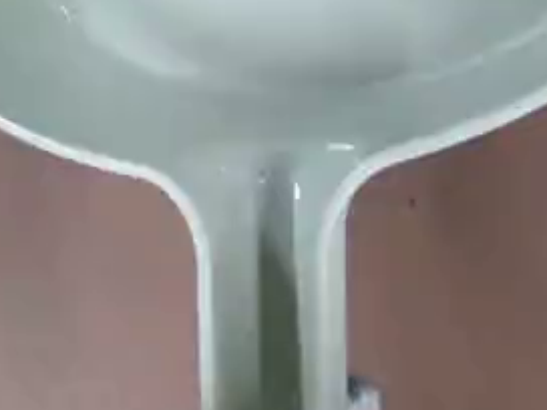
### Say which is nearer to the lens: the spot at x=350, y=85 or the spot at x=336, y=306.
the spot at x=336, y=306

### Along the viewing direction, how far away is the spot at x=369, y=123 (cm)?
~17.0 centimetres

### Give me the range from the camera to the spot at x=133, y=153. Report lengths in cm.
~16.5 centimetres

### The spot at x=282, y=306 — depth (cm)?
~15.3 centimetres

